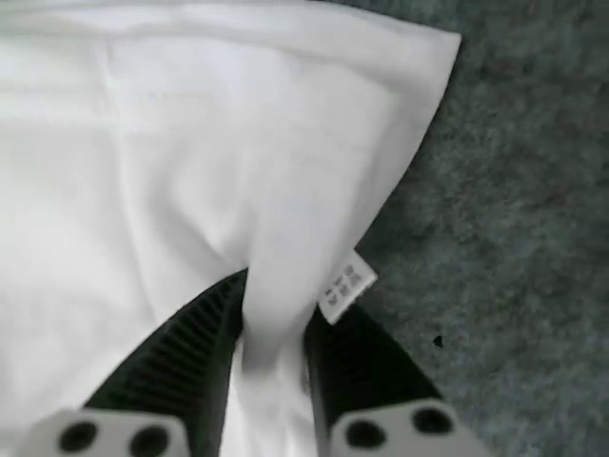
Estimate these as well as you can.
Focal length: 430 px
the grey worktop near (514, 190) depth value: 4.0 inches
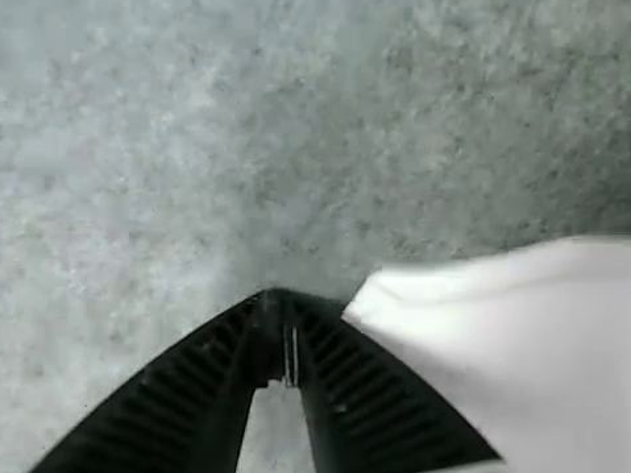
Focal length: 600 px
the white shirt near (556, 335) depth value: 4.5 inches
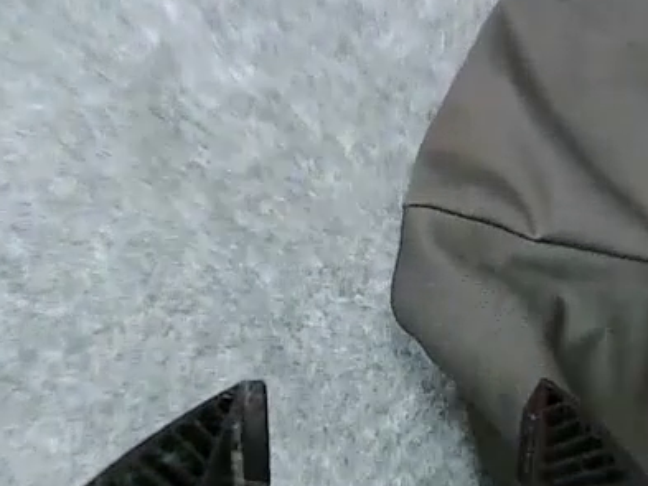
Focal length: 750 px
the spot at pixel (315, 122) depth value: 8.7 inches
